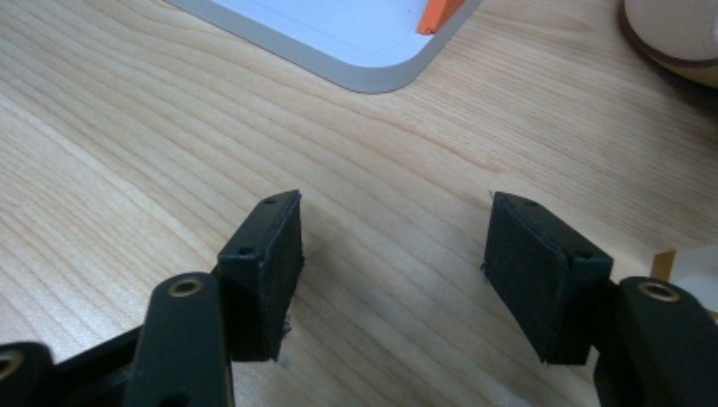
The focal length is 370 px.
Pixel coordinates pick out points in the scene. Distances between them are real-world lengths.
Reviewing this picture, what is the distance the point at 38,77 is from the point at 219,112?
0.079 metres

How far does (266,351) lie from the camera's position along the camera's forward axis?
0.069 m

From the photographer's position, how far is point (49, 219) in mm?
116

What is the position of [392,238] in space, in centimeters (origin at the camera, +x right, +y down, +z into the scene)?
(1.0, 1.1, 11.4)

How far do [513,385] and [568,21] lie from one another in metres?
0.160

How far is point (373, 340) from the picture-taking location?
0.326 feet

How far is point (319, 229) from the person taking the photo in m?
0.116

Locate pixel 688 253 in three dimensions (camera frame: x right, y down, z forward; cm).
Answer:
(9.5, 1.5, 10.5)

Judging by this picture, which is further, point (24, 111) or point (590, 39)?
point (590, 39)

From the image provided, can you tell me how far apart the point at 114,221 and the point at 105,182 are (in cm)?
1.7

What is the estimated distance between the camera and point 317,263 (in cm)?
11.0

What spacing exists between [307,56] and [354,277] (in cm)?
8.9

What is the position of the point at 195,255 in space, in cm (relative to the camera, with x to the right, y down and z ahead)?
(-4.9, 1.6, 11.1)

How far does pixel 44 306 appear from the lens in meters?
0.103

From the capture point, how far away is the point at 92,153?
0.129 m

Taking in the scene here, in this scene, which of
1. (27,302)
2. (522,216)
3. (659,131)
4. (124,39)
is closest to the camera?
(522,216)

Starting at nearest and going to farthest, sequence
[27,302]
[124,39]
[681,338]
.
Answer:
[681,338]
[27,302]
[124,39]

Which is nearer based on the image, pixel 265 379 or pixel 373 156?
pixel 265 379

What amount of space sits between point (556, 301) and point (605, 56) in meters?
0.139

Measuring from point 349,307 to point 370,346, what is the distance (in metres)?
0.012

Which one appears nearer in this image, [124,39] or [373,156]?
[373,156]

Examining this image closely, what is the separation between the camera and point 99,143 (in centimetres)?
13.1

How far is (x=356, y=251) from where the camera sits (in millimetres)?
112
